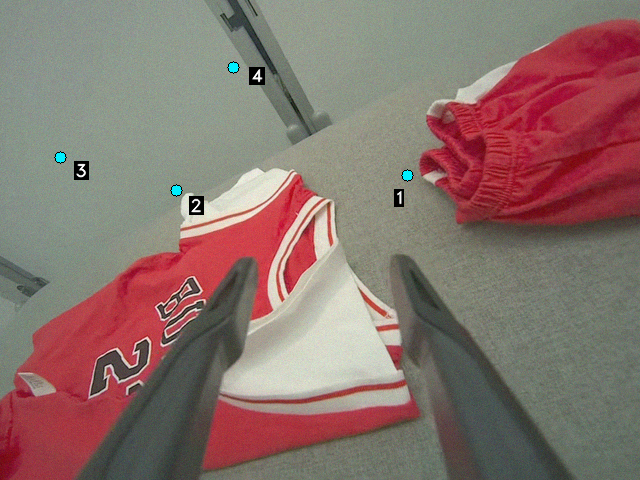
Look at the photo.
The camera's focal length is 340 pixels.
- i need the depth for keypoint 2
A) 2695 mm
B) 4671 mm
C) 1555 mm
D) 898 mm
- D) 898 mm
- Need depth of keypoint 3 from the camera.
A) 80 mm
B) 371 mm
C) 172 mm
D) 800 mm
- D) 800 mm
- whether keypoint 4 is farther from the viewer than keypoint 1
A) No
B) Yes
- B) Yes
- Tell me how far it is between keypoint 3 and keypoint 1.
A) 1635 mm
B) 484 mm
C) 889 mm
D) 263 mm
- C) 889 mm
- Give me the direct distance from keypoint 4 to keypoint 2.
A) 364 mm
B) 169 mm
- A) 364 mm
